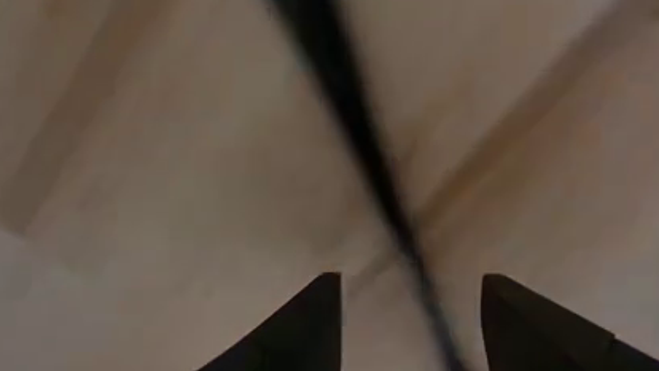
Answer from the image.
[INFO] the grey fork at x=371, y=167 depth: 11.7 cm
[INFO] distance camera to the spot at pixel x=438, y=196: 11.9 cm
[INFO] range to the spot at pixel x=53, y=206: 12.0 cm
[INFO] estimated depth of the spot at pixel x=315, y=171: 11.7 cm
